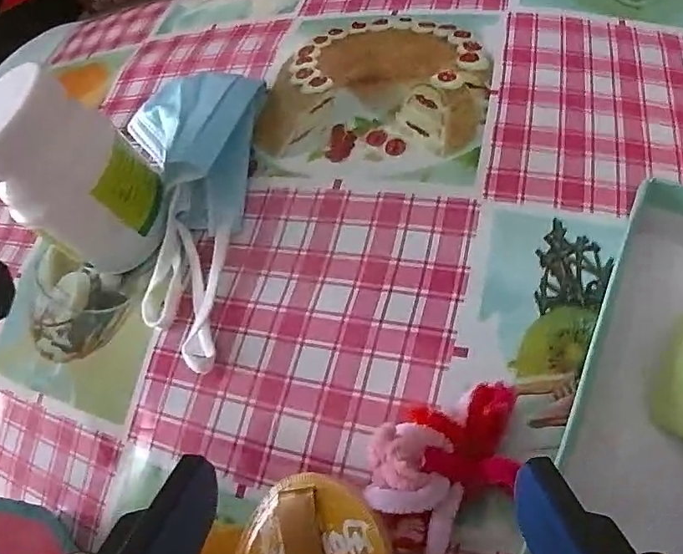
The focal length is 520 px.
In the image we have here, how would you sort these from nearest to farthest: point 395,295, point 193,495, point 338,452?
point 193,495
point 338,452
point 395,295

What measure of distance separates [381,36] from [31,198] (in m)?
0.188

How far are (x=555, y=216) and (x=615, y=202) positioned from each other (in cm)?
2.6

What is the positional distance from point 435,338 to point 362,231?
2.17 inches

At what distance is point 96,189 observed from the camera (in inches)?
7.43

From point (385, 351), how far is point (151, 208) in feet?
0.407

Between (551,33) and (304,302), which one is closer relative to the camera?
(304,302)

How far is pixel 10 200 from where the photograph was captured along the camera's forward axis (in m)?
0.173

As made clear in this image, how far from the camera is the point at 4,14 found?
1.641 feet

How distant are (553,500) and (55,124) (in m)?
0.195

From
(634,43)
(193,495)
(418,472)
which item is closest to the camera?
(193,495)

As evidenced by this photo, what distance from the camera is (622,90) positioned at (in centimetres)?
19.9

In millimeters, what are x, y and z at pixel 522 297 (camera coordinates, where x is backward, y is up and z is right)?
(-173, -7, 63)

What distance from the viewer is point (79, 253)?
20.8 cm

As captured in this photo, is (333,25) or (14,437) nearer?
(14,437)

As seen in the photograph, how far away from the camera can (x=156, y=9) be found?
0.345 metres

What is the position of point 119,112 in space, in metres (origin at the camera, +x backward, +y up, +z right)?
(-0.294, 0.107, -0.141)

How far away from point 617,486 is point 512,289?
77 millimetres

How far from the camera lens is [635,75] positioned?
20.0 cm

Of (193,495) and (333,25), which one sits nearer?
(193,495)

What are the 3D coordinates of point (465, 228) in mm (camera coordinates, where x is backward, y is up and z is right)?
(-191, 19, 47)

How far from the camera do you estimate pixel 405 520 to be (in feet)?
0.433

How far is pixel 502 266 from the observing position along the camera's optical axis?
18.0 centimetres
